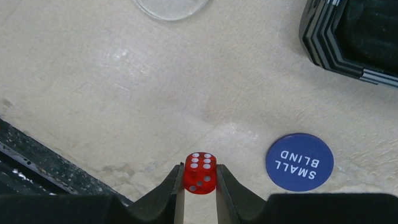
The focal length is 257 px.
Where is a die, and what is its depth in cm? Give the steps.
Pixel: (200, 172)
Edge pixels: (183, 173), (216, 173)
Span in the image = 216 − 183 = 33 px
Actual span ≈ 1.5 cm
Distance = focal length × actual span / span in the image = 257 × 1.5 / 33 = 11.7 cm
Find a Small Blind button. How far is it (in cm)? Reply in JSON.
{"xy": [299, 161], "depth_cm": 18.7}
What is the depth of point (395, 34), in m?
0.138
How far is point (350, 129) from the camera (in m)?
0.177
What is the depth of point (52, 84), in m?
0.203
